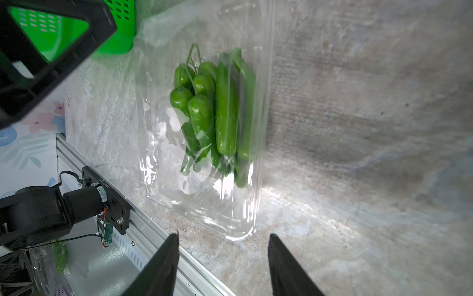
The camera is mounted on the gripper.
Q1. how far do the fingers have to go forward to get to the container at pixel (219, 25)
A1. ~16.3 centimeters.

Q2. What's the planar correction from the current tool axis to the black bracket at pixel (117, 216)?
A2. Left: 23.2 centimeters, then down: 18.9 centimeters.

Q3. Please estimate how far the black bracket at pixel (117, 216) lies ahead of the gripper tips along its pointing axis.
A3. ~18.9 centimeters.

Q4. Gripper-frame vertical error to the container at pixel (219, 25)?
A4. Up: 12.0 centimeters.

